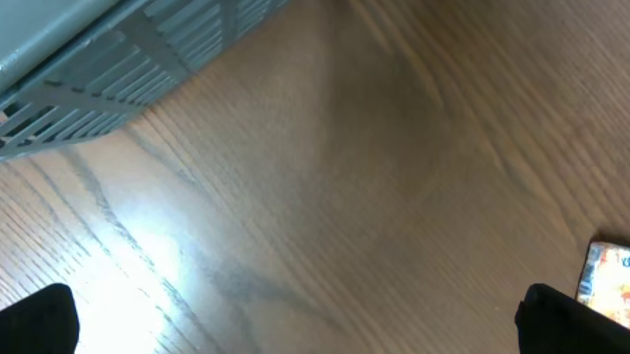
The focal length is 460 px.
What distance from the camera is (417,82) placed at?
36.8 cm

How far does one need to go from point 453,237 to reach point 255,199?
0.529 ft

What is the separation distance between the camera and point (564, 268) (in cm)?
39.0

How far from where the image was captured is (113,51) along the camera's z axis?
0.153 m

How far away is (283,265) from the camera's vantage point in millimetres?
359

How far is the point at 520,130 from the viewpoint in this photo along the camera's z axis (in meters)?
0.381

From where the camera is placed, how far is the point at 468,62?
37.3 cm

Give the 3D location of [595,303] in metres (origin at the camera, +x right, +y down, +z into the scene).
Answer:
(0.220, 0.099, 0.374)

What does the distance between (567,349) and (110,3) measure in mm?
123

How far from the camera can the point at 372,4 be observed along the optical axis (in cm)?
36.1

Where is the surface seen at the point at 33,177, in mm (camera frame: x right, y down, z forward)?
(-211, 0, 331)

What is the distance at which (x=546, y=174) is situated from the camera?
0.385 meters

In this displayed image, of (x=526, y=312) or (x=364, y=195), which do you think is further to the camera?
(x=364, y=195)

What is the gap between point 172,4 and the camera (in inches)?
5.90

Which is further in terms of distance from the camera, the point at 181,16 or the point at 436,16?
the point at 436,16

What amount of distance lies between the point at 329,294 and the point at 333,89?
16.0cm

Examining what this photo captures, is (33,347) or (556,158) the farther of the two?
(556,158)

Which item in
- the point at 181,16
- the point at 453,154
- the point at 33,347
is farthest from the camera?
the point at 453,154

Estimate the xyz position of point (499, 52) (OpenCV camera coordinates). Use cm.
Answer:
(15.1, -10.2, 37.7)

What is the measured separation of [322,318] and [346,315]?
0.019m

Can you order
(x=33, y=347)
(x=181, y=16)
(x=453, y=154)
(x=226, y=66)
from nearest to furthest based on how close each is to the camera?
(x=33, y=347)
(x=181, y=16)
(x=226, y=66)
(x=453, y=154)

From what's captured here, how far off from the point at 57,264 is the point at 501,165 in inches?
13.98
